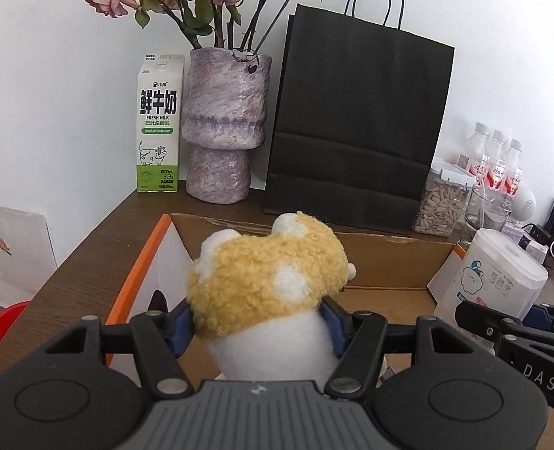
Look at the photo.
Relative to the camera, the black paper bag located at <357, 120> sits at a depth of 407 millimeters.
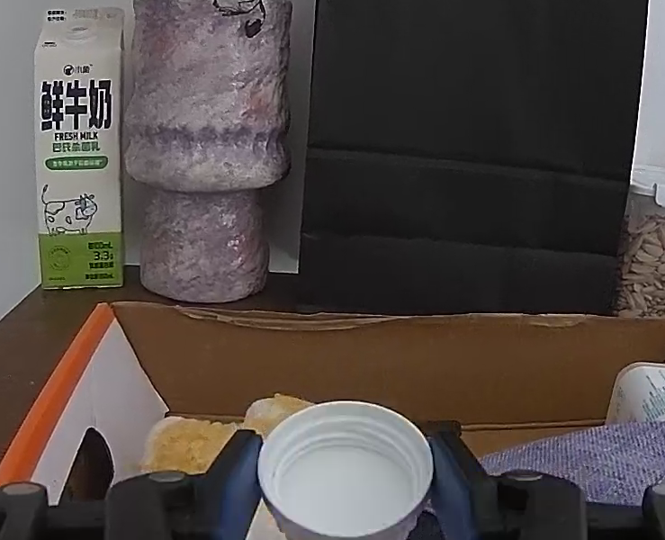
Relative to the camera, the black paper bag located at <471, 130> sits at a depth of 491 millimeters.
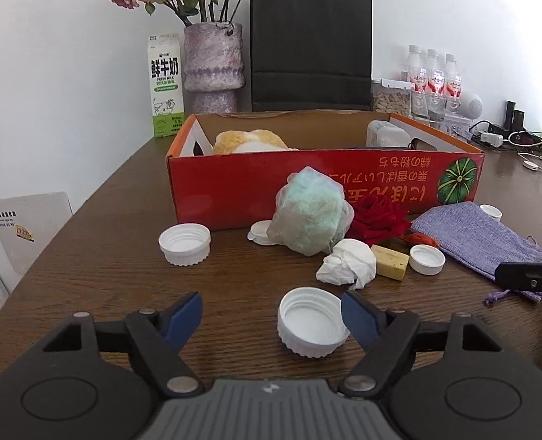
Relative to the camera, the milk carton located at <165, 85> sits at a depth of 574 millimeters.
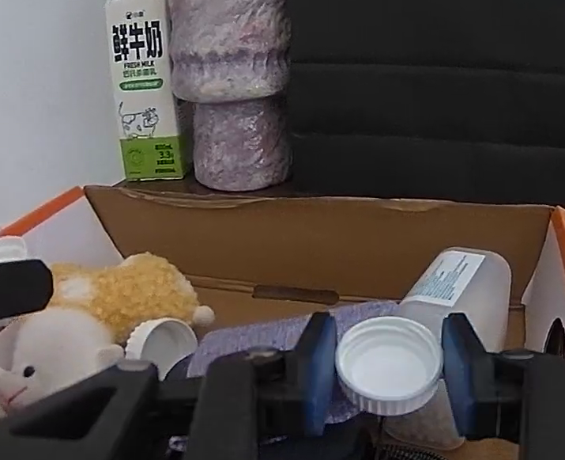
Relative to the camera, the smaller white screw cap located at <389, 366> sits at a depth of 125 millimeters.
